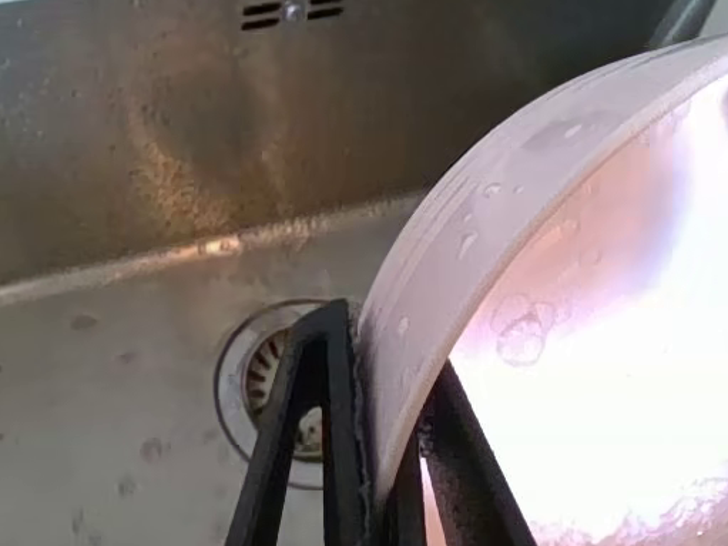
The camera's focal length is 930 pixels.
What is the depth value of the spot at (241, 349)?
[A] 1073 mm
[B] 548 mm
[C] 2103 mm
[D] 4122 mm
[B]
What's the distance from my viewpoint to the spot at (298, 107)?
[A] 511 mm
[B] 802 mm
[A]
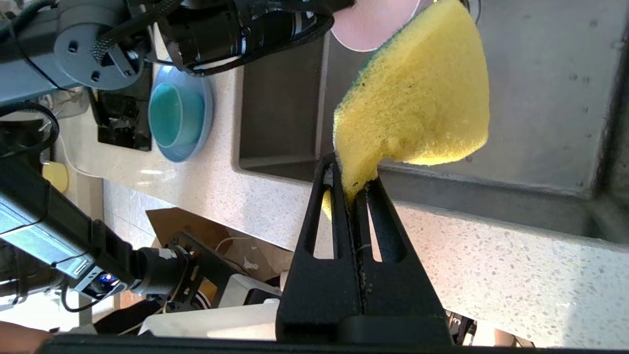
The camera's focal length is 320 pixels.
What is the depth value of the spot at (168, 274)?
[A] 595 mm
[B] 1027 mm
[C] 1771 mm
[A]
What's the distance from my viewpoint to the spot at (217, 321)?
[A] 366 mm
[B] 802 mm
[A]
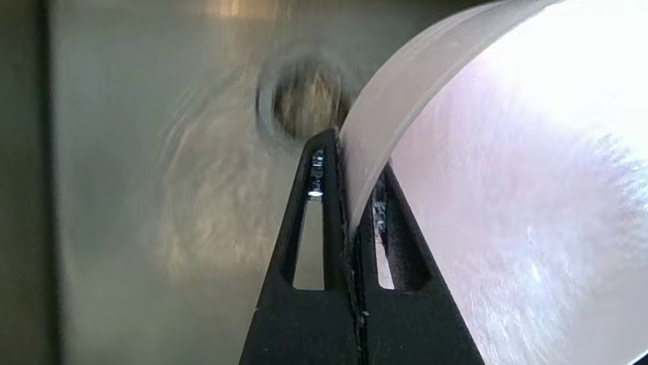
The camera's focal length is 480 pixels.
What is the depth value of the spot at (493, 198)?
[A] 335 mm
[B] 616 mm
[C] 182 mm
[C]
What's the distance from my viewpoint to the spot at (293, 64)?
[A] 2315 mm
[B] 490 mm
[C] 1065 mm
[B]
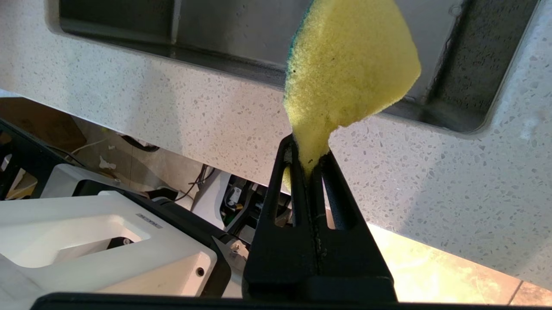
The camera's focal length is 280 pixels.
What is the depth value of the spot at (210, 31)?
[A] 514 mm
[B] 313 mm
[A]
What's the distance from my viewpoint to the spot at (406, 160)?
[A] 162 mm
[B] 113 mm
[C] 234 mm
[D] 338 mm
[C]
